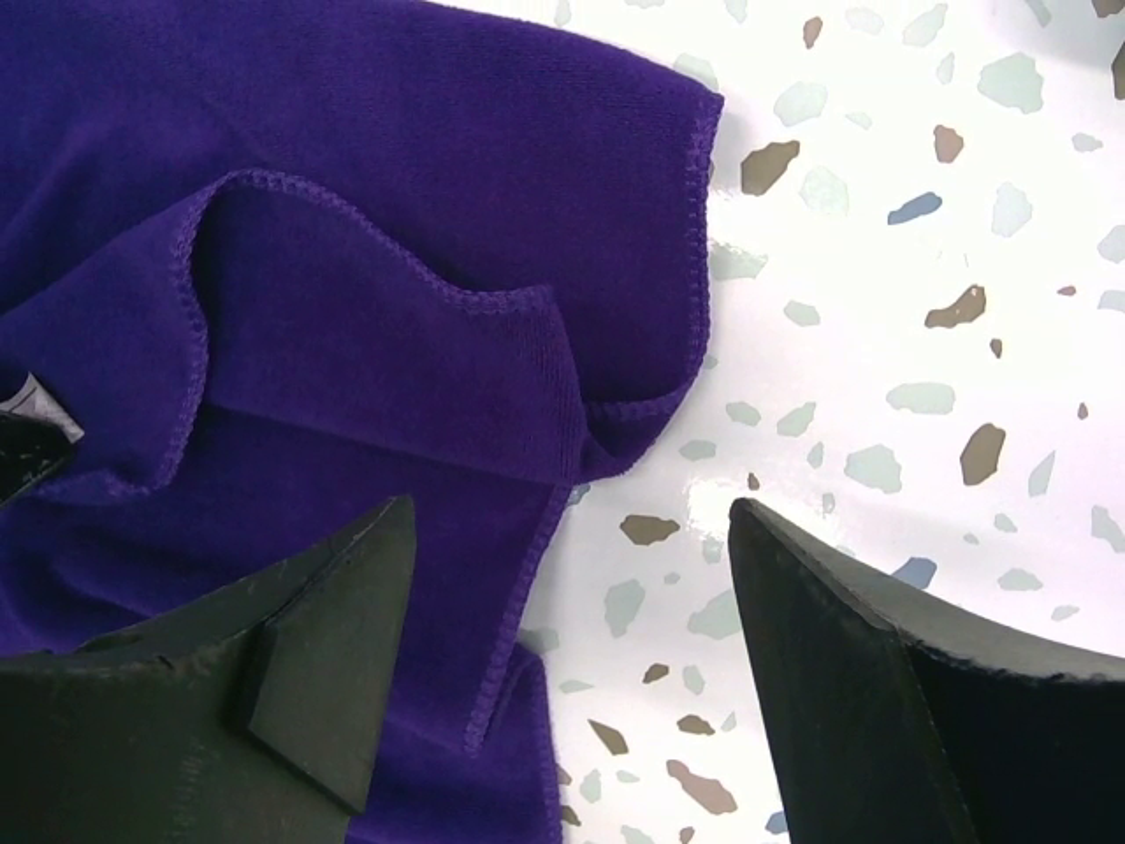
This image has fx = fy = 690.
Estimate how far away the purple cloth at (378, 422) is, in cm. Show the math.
True span: about 18.8 cm
Endpoints: (79, 422), (665, 422)
Span in pixels = 665 - 79 = 586 px
Depth = focal length * true span / span in pixels = 690 * 18.8 / 586 = 22.1 cm
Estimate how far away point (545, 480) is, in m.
0.215
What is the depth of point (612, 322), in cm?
21.0
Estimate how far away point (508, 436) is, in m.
0.210
